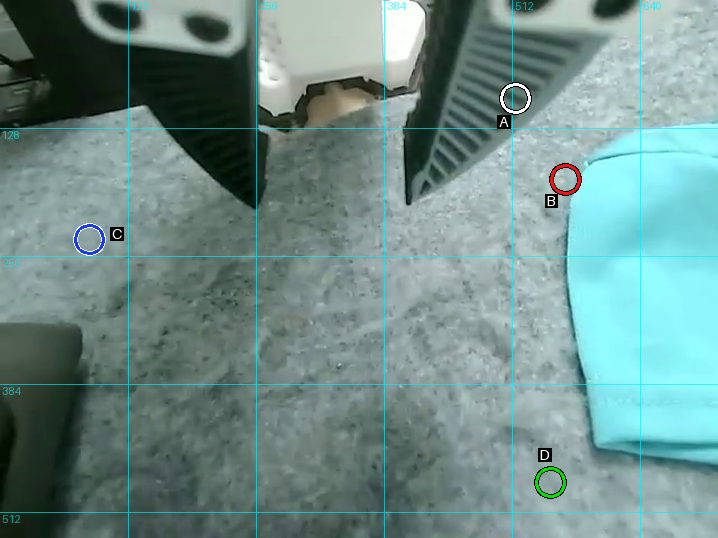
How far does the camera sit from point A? 9.1 cm
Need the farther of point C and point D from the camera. point C
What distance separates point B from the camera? 19.1 cm
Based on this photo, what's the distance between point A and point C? 16.9 cm
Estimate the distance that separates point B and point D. 11.2 cm
